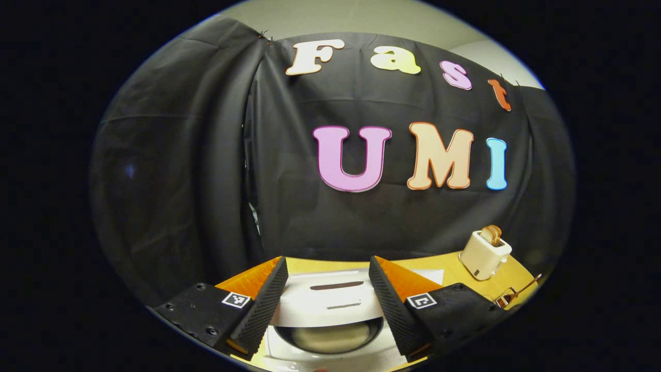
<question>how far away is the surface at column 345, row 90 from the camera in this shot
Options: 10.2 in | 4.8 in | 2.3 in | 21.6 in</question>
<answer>21.6 in</answer>
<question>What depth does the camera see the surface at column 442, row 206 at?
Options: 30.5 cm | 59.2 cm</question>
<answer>59.2 cm</answer>
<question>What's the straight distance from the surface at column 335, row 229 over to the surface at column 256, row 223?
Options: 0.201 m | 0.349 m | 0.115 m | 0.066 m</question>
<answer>0.349 m</answer>
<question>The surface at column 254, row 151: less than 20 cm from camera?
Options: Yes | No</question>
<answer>No</answer>
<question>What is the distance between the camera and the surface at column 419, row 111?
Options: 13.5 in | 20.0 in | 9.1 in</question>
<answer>20.0 in</answer>
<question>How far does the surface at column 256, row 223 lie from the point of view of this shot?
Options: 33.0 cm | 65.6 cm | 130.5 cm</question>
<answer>65.6 cm</answer>
